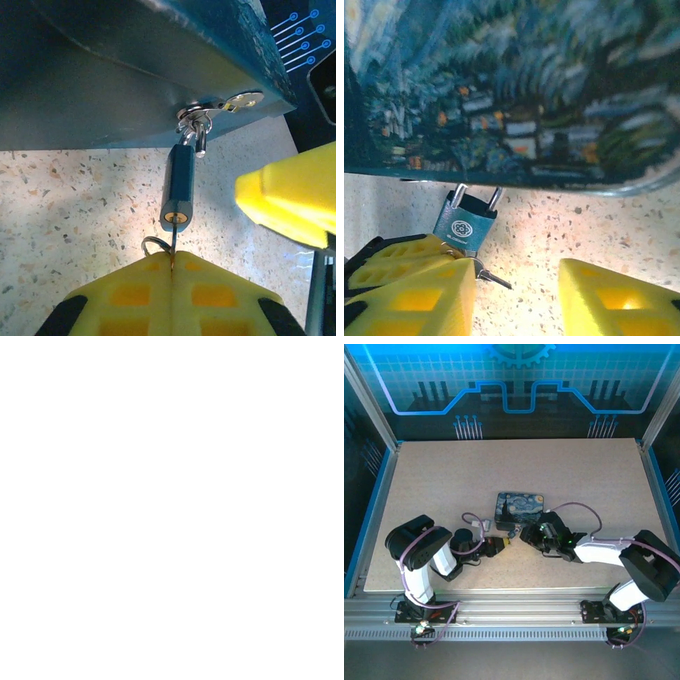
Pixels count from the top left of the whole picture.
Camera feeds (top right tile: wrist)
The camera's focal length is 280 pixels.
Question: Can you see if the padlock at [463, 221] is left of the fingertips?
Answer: Yes.

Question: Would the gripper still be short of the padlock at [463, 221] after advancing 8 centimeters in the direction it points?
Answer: No.

